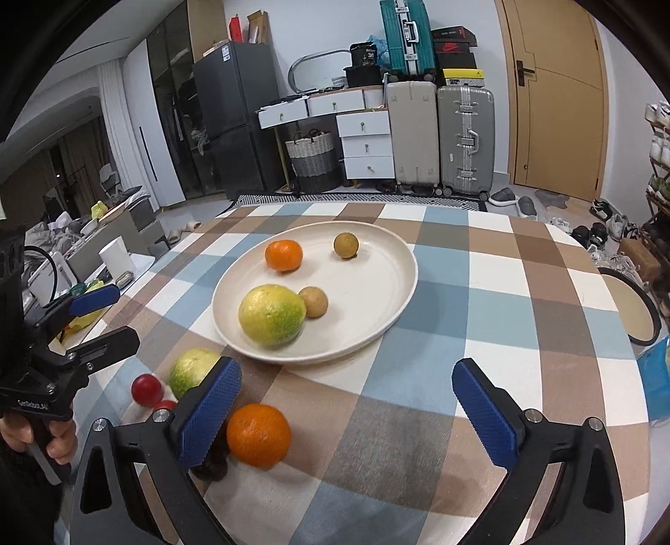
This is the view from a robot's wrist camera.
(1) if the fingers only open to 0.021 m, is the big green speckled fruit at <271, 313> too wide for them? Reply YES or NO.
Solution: YES
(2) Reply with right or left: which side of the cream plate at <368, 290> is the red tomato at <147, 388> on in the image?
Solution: left
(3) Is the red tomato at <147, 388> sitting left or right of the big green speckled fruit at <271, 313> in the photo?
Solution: left
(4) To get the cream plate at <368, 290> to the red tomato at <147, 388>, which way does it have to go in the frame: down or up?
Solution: down
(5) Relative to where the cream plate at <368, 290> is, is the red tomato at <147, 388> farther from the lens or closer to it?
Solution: closer
